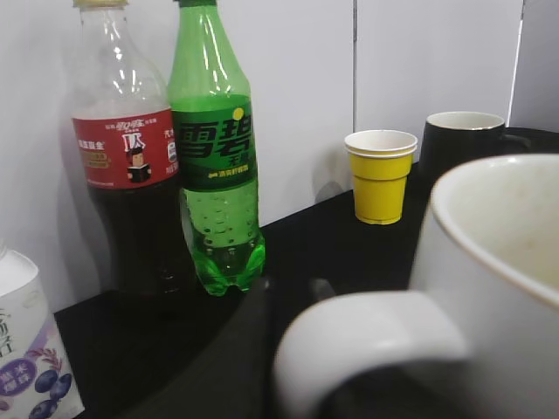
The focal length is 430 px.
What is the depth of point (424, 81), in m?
0.59
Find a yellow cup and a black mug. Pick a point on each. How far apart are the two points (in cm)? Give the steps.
Yellow cup: at (381, 154), depth: about 41.4 cm
Black mug: at (457, 137), depth: about 46.2 cm
Gap in the image plane: about 9.5 cm
Depth gap = 46.2 - 41.4 = 4.8 cm
Straight-line distance = sqrt(gap in the image plane^2 + depth gap^2) = sqrt(9.5^2 + 4.8^2) = 10.6 cm
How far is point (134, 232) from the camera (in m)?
0.29
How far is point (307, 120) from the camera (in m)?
0.47
